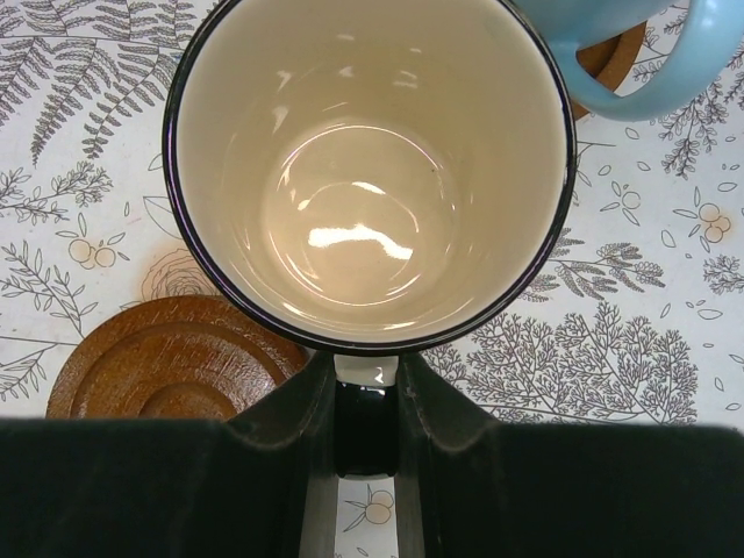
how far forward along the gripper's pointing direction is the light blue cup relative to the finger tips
7.8 centimeters
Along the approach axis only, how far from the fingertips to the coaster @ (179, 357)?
1.2 centimeters
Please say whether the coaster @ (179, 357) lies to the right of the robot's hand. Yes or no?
no
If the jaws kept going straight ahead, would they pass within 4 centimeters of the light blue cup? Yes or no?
no
